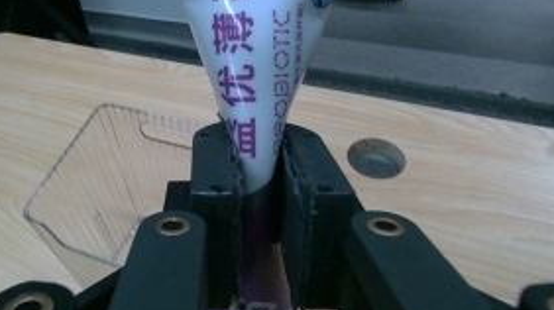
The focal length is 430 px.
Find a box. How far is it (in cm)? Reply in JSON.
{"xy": [97, 181], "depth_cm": 29.1}
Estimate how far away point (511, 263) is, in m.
0.30
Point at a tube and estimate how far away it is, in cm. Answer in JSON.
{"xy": [256, 44], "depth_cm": 7.9}
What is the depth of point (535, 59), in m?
1.37
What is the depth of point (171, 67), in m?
0.51
